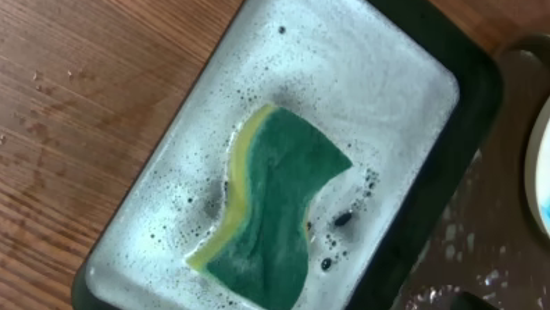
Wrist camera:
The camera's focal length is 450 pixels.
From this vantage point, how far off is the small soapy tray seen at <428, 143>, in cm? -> 34.6 cm.
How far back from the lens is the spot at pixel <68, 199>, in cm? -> 25.6 cm.
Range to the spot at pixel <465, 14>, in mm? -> 360 mm.
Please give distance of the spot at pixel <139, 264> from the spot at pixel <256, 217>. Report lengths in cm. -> 7.8 cm.
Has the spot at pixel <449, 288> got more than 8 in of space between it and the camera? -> Yes.
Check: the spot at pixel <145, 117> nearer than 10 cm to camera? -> No.
